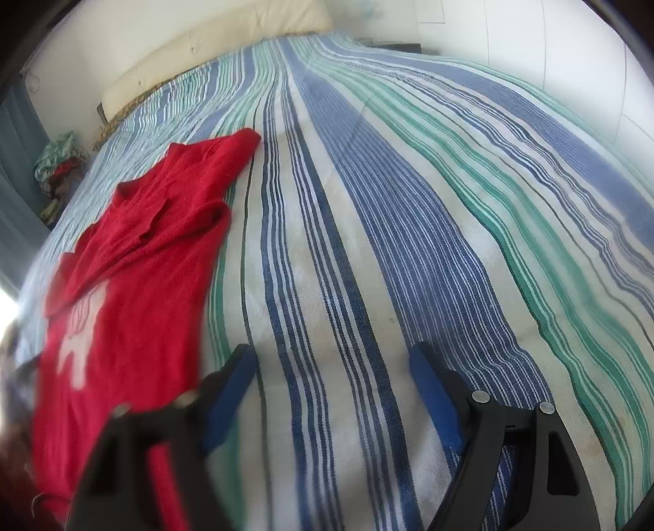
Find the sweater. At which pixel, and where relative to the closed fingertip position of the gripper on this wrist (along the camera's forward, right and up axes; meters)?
(135, 278), offset (0.027, -0.152, 0.038)

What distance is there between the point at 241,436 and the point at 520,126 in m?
0.33

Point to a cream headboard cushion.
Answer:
(213,49)

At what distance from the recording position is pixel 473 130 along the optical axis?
18.0 cm

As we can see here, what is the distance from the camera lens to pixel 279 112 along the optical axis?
11.38 inches

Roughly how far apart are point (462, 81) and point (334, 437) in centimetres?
41.9

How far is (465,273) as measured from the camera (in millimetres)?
113

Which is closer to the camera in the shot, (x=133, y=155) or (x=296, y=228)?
(x=296, y=228)

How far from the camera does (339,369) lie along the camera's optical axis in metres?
0.10

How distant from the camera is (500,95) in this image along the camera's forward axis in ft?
0.65

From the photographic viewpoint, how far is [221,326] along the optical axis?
0.12 m

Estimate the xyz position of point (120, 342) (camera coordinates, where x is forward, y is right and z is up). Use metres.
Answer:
(0.124, -0.140, -0.042)

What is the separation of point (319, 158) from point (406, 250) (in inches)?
4.82

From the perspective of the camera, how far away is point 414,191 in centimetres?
15.3

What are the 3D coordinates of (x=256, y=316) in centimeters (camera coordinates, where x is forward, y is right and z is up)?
(12.4, -3.6, -1.8)

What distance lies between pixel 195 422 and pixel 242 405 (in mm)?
40

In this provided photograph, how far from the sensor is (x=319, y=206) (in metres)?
0.16

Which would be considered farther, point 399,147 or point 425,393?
point 399,147

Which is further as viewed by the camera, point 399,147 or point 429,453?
point 399,147
